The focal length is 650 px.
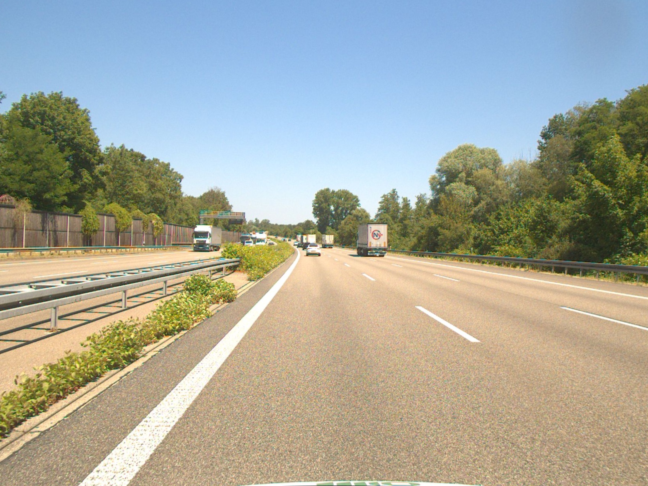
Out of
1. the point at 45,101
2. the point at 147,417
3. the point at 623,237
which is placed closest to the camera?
the point at 147,417

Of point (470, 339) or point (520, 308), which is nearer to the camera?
point (470, 339)

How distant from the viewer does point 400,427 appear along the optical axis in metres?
5.45

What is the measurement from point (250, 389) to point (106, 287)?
645 centimetres

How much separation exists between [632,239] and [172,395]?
36070 mm

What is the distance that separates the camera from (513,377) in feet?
25.1

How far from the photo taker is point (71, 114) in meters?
72.8

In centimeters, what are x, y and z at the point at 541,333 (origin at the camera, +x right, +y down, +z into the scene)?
(383, 152, 1145)

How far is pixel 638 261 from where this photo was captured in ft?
102

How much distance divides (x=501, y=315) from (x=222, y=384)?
29.0 ft

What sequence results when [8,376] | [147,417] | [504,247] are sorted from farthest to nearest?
[504,247]
[8,376]
[147,417]

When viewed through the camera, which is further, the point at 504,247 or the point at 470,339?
the point at 504,247

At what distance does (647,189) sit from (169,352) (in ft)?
120

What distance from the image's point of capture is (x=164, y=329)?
1045cm

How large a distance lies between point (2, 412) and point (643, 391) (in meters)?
6.18

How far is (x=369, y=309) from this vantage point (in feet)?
51.1

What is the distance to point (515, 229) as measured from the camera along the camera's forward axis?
58725 mm

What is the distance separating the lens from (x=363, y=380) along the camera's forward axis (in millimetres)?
7465

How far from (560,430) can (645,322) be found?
9.41 meters

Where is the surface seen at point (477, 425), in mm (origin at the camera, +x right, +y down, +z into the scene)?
(1323, 1493, 5614)

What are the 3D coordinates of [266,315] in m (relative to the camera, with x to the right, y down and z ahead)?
(-1.24, 1.48, 14.10)

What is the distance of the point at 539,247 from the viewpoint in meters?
49.5

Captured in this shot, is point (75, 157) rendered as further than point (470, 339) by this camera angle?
Yes
